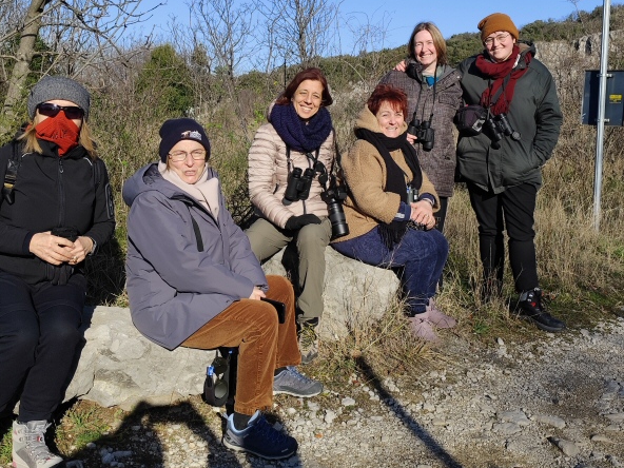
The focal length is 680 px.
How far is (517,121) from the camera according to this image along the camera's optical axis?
4.65 m

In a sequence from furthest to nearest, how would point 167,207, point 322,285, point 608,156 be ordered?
point 608,156, point 322,285, point 167,207

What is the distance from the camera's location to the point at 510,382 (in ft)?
13.0

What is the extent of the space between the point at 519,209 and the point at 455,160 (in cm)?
56

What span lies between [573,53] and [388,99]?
8.15m

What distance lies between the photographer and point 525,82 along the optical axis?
461 centimetres

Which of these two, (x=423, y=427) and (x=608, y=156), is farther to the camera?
(x=608, y=156)

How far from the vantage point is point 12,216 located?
10.3 feet

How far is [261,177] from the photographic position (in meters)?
4.19

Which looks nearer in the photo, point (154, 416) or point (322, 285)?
point (154, 416)

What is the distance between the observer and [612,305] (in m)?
5.33

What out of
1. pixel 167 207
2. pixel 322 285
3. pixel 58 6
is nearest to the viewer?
pixel 167 207

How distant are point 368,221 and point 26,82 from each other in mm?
2834

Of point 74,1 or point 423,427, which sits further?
point 74,1

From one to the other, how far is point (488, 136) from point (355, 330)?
66.3 inches

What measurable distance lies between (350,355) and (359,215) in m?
0.88

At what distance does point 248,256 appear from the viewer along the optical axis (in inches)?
135

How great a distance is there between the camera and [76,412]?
10.8 ft

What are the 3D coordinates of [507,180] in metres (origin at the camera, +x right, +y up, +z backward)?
(1.34, 0.37, -4.69)

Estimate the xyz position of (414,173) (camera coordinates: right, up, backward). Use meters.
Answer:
(0.67, 0.40, -4.45)

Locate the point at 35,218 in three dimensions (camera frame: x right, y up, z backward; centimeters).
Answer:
(-131, 7, -318)

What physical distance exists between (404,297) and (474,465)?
1.51 meters

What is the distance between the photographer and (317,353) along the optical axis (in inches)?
159
